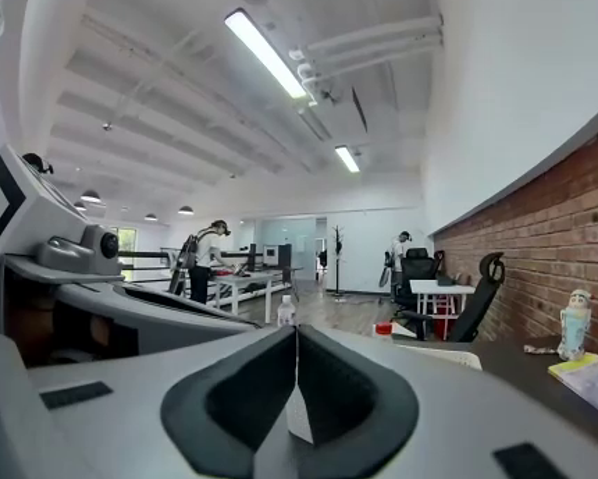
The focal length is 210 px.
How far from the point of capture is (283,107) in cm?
317.0

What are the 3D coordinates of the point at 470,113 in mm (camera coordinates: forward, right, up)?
(1065, 1201, 851)

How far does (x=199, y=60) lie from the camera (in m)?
2.026

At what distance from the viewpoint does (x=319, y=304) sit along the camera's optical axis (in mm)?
4357

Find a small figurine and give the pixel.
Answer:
(572, 323)

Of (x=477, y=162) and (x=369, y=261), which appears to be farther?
(x=369, y=261)

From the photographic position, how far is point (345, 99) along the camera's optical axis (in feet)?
6.904

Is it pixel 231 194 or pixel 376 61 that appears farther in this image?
pixel 231 194

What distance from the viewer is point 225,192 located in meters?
6.518

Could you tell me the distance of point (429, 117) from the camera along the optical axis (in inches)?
98.53

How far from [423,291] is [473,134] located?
1.391m

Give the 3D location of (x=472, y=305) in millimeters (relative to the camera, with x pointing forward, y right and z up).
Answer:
(1043, 1043, -417)

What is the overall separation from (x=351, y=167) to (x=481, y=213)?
3.094 meters

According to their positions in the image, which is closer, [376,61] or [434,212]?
[376,61]

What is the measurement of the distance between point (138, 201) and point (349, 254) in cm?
623.5

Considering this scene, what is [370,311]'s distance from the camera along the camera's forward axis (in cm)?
376.0

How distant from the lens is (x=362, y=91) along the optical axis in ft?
8.028

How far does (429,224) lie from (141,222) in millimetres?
7272
